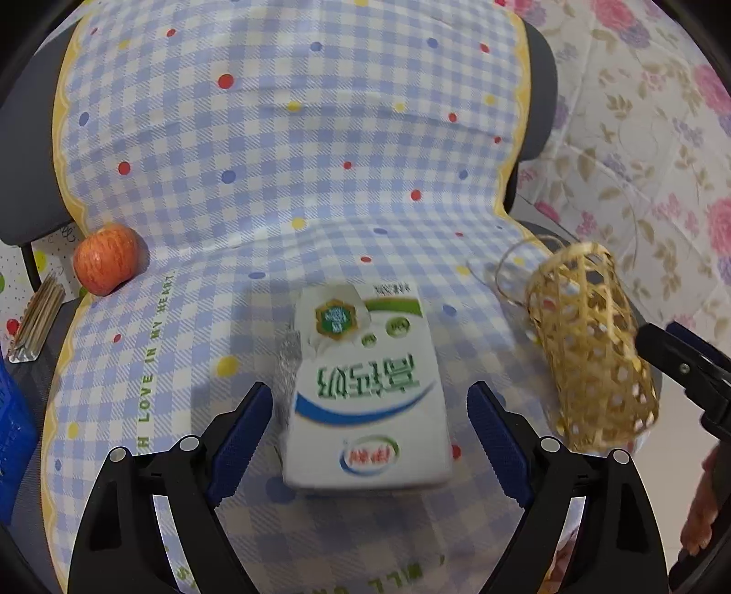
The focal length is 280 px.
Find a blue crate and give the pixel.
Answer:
(14, 425)

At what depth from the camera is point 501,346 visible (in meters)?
0.20

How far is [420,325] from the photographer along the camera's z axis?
0.14 metres

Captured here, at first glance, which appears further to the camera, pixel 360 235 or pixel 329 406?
pixel 360 235

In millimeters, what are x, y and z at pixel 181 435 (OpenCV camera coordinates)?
(-106, 71, 123)

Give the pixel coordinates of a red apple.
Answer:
(106, 258)

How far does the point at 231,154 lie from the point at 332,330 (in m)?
0.20

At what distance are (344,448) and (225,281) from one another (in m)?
0.17

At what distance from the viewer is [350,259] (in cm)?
24.2

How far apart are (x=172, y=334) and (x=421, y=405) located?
17.7 cm

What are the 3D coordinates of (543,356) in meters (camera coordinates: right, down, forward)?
(0.143, 0.037, 0.196)

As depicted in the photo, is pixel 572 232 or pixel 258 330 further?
pixel 572 232

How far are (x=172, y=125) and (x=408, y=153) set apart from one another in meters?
0.25

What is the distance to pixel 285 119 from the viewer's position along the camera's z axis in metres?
0.21

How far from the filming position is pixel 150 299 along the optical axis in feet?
0.64

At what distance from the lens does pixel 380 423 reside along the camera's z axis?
0.341ft

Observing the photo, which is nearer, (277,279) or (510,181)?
(277,279)

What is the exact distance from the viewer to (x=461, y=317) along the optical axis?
0.21 metres

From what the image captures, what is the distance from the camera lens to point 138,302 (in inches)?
7.60
